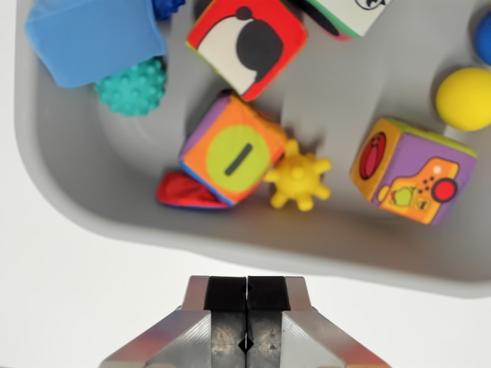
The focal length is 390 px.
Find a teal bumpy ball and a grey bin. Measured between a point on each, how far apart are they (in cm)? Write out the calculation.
Teal bumpy ball: at (135, 87), depth ≈ 36.2 cm
Grey bin: at (92, 207), depth ≈ 35.7 cm
Gap in the image plane ≈ 11.8 cm
Depth gap = 36.2 - 35.7 = 0.5 cm
Distance = √(gap in the image plane² + depth gap²) = √(11.8² + 0.5²) = 11.8 cm
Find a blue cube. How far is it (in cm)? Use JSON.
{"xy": [97, 37], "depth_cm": 31.0}
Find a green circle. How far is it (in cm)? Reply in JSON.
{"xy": [229, 149], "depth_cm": 36.6}
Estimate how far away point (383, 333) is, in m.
0.525
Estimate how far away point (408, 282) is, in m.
0.361
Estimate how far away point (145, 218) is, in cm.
36.6
